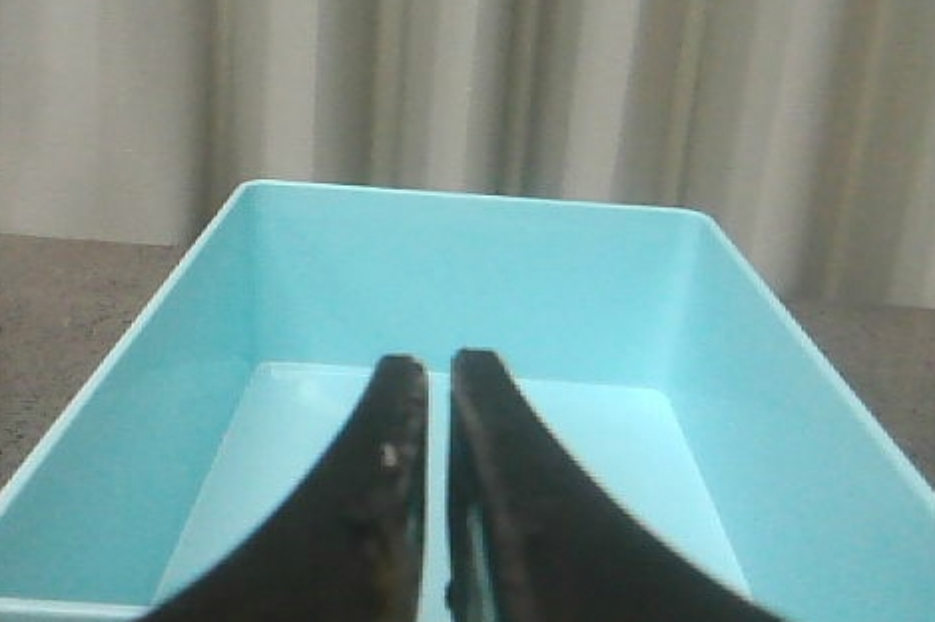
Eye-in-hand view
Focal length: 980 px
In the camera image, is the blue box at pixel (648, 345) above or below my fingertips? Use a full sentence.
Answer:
The blue box at pixel (648, 345) appears above the fingertips in the camera image.
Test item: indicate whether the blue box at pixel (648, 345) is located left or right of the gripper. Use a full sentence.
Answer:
With the gripper as reference, the blue box sits to the right.
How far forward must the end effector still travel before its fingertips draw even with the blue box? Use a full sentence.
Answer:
To be level with the blue box, the gripper must still advance 36 centimeters.
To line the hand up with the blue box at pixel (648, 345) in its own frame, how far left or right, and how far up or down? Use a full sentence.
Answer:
In the gripper's frame, pointing the fingers straight at the blue box at pixel (648, 345) calls for a shift of 12 centimeters right and 19 centimeters down.
